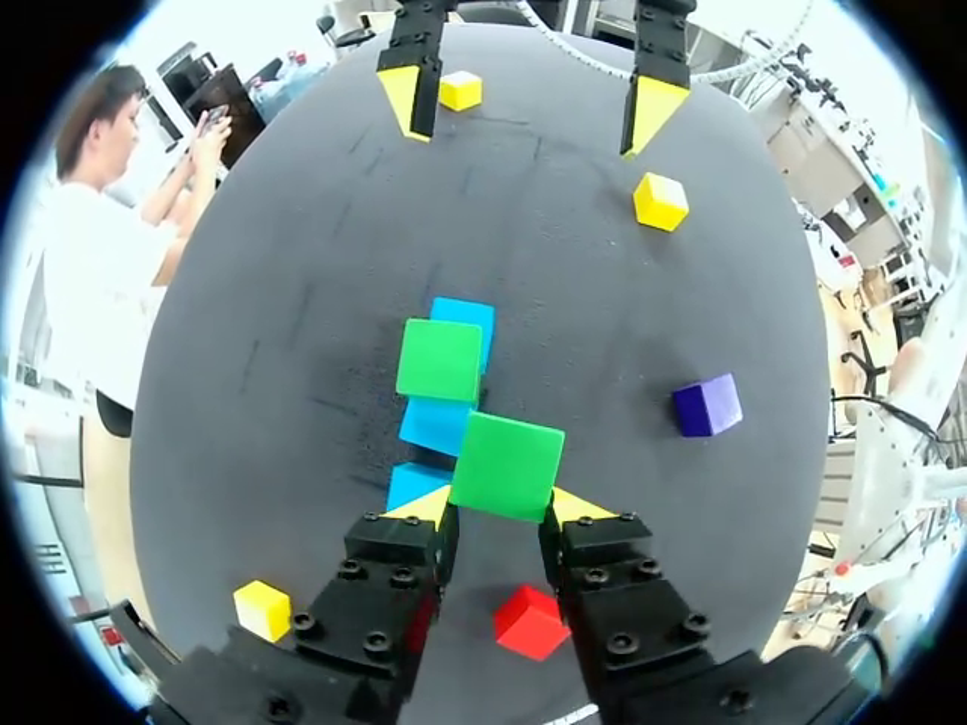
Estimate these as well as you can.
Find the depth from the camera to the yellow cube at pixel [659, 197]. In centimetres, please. 17.6 cm
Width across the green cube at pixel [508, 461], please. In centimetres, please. 2.9 cm
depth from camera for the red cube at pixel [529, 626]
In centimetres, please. 12.3 cm
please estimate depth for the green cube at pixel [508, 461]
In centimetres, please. 9.3 cm
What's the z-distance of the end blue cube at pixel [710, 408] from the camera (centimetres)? 14.7 cm
